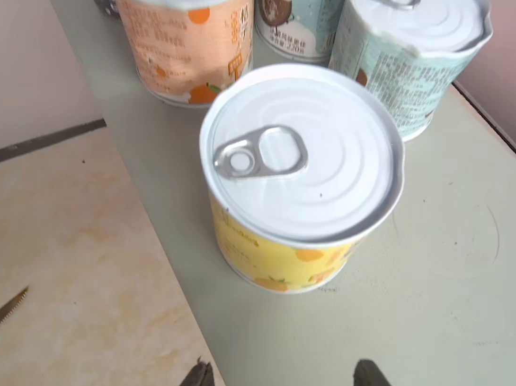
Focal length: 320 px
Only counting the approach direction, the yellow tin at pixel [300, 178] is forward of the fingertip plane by 4.1 cm.
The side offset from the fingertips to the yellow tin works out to 0.9 cm to the right.
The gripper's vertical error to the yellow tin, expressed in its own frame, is 4.5 cm up.
